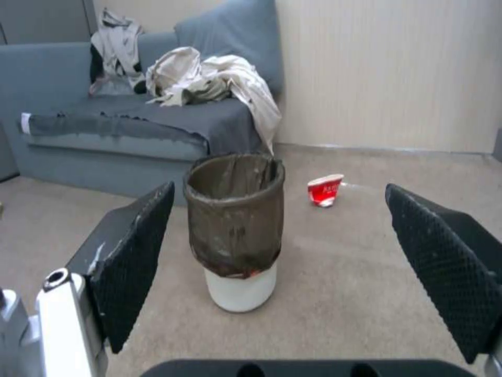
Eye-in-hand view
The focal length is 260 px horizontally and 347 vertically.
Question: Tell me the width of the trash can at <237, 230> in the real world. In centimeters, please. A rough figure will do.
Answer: I'd estimate 22 centimeters.

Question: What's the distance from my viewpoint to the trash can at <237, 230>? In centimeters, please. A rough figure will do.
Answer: Roughly 54 centimeters.

